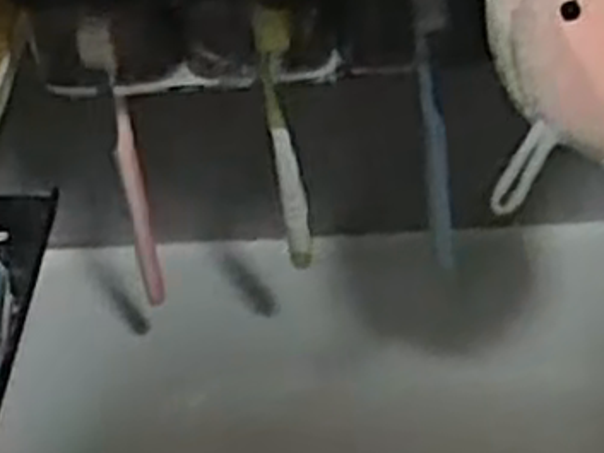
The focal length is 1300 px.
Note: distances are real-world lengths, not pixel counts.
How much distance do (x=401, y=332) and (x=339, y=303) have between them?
1.58 inches

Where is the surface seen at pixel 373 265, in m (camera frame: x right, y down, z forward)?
(0.043, 0.023, 0.789)

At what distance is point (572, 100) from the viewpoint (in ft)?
1.603

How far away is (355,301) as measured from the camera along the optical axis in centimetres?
77.6

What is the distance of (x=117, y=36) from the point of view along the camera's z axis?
1.867 ft

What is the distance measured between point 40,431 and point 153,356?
0.261 feet

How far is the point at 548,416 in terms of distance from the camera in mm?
752

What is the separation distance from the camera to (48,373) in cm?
73.3

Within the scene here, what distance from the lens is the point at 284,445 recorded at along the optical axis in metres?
0.737

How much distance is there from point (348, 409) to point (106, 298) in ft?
0.520

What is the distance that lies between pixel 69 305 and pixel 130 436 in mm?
94

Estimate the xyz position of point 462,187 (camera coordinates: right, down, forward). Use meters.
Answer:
(0.089, -0.022, 0.718)

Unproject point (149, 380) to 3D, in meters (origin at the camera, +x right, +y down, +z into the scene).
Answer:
(-0.087, 0.087, 0.744)

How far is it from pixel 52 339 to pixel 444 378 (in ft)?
0.741

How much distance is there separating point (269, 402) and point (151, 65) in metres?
0.238

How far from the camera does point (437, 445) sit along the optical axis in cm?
74.8

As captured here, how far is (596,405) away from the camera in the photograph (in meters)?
0.752

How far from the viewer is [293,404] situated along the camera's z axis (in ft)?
2.442
